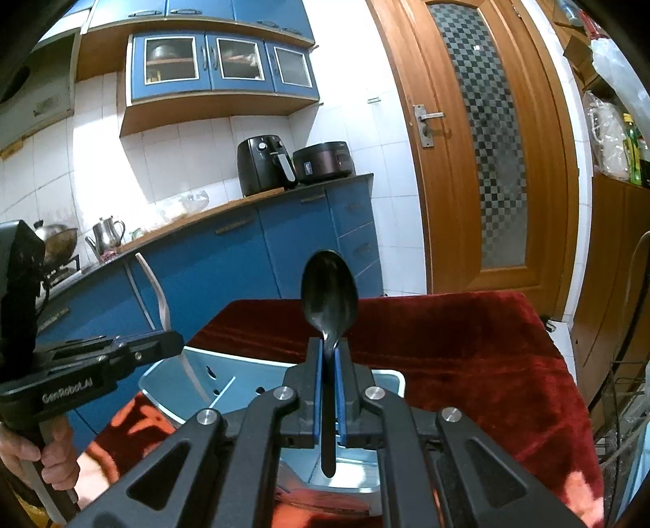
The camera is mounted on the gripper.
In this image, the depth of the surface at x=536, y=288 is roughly 895 mm.
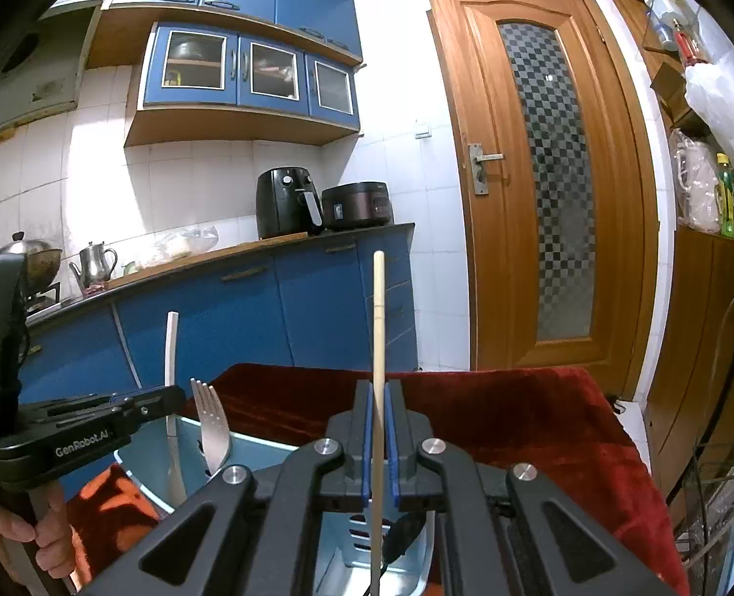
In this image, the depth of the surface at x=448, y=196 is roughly 1253 mm.
